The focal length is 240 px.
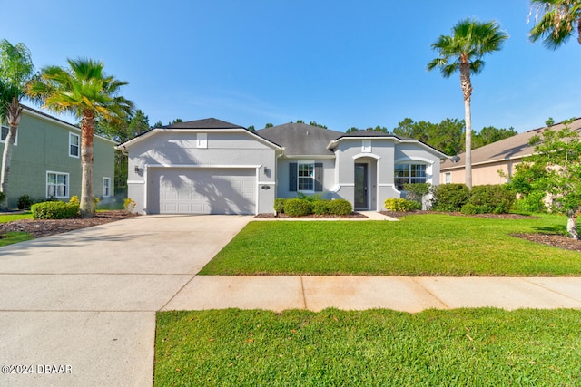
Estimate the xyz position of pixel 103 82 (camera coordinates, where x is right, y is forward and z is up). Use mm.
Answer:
(-7884, 10203, 4658)

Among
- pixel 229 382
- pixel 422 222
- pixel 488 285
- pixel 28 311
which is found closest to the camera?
pixel 229 382

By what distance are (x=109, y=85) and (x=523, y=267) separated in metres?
14.9

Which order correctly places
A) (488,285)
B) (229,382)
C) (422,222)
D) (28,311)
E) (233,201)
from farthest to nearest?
(233,201) > (422,222) > (488,285) > (28,311) > (229,382)

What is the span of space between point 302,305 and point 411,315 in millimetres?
1277

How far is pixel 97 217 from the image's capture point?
1077cm

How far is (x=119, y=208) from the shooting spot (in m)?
16.7

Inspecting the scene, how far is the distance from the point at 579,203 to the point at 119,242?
11825mm

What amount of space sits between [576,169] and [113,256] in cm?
1126

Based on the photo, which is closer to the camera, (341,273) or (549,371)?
(549,371)

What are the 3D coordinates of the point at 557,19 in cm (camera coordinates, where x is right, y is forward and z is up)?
(1187, 1077, 774)

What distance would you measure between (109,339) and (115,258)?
10.3 feet

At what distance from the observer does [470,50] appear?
43.8ft

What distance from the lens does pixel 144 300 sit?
321 centimetres

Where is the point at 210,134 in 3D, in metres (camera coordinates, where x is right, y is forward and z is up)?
(-3.99, 12.06, 2.93)

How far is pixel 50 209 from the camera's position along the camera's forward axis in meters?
9.60

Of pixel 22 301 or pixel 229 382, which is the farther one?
pixel 22 301

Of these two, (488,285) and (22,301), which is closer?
(22,301)

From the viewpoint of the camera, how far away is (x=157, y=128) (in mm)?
11828

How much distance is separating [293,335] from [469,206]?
43.0 feet

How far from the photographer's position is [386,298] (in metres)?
3.28

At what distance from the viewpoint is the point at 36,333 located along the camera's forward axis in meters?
2.49

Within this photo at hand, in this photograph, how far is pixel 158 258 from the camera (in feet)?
16.4
